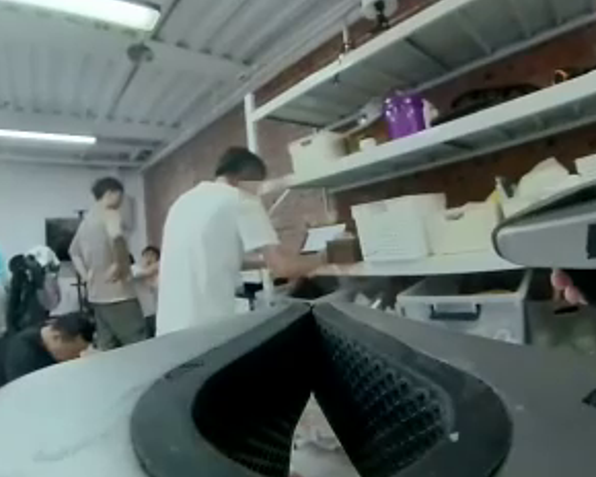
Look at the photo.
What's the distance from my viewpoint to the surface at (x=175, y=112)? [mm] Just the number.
3856

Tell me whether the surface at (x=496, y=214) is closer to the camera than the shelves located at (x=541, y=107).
no

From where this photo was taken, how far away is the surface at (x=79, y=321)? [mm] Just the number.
1321

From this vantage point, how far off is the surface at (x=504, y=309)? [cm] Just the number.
87.2

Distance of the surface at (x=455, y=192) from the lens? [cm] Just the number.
154.1

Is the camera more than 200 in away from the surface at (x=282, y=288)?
no

